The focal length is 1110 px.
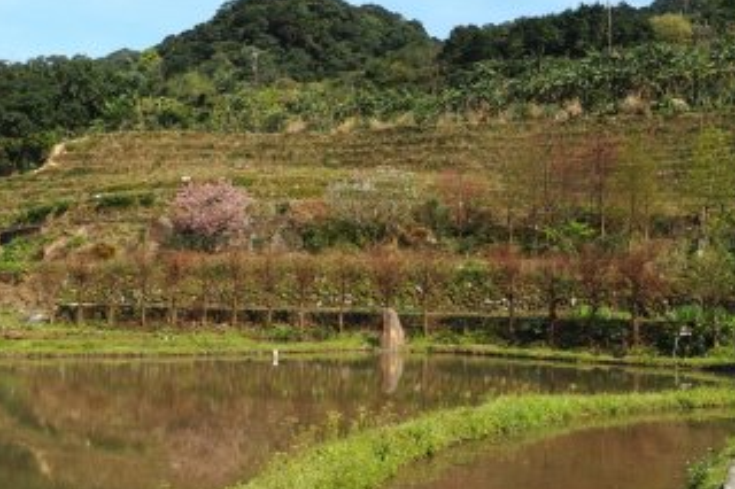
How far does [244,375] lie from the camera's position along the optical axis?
79.9 feet

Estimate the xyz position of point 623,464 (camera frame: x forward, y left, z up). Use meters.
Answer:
(14.94, -3.38, -2.92)

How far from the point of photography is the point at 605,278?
30316mm

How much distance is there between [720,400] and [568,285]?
38.1 ft

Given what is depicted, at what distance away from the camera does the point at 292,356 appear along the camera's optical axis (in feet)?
91.9

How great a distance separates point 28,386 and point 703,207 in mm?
26043

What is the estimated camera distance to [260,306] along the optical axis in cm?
3377

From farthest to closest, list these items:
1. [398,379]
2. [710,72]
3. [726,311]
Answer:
1. [710,72]
2. [726,311]
3. [398,379]

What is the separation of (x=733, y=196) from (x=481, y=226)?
911 cm

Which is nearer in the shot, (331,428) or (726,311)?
(331,428)

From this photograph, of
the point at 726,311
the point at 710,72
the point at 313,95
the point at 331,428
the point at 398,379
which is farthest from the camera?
the point at 313,95

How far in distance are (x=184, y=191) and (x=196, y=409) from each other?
80.9ft

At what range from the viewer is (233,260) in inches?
1342

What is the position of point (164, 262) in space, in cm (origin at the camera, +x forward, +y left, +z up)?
(3394, 626, -57)

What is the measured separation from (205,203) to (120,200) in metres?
6.48

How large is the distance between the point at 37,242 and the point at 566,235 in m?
20.3

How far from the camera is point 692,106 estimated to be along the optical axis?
176 ft

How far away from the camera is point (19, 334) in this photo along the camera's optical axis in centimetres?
3081

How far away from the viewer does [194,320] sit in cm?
3349

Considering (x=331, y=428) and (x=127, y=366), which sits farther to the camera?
(x=127, y=366)

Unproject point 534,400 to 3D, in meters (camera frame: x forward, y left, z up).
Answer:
(18.14, -2.68, -2.52)

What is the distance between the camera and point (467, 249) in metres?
40.0

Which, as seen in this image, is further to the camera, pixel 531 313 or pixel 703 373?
pixel 531 313
